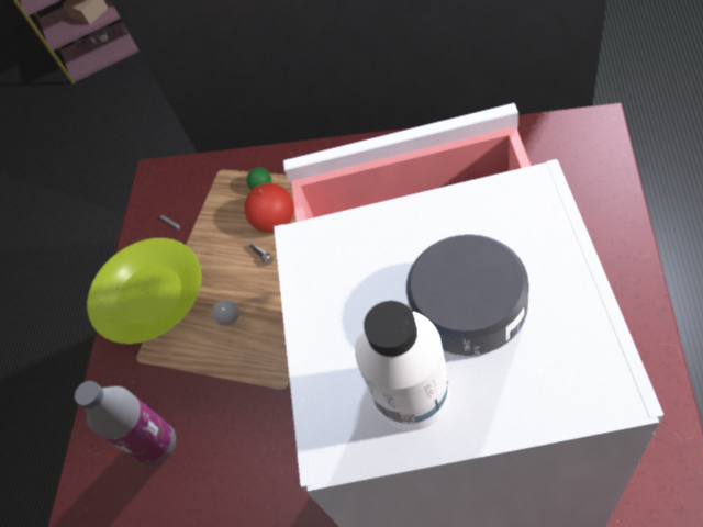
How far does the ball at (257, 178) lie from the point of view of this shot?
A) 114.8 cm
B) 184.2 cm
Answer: A)
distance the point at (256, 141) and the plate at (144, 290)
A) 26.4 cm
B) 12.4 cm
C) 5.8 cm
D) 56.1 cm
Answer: D)
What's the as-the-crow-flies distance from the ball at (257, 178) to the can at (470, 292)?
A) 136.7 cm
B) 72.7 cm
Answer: B)
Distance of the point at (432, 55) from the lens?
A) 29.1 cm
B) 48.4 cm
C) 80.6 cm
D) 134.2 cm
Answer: D)
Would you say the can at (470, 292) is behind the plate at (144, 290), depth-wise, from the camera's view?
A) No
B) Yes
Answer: A)
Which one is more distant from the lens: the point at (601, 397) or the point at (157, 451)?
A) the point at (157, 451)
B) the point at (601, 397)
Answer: A)
